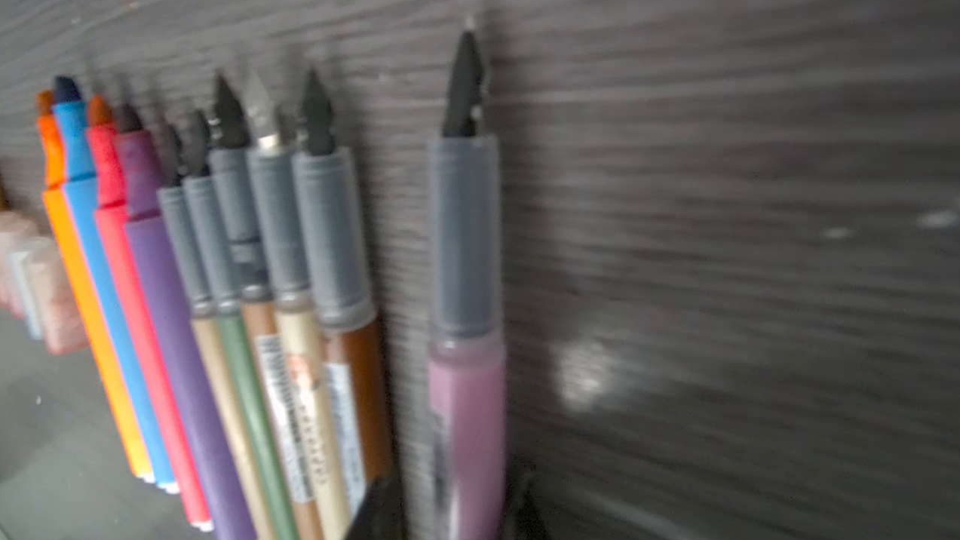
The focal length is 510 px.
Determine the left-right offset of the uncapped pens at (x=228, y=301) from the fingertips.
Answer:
left: 1.9 inches
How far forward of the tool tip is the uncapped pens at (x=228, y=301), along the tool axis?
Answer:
1.3 inches
